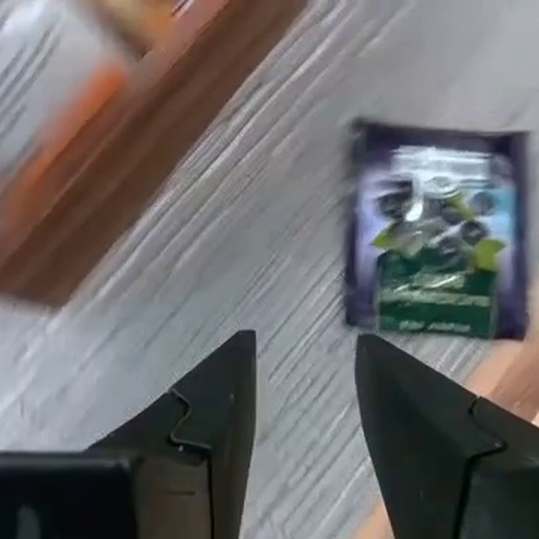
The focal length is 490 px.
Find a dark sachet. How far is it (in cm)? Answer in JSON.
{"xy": [434, 232], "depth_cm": 16.9}
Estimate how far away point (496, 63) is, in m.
0.18
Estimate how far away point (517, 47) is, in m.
0.19
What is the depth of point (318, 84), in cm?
18.1
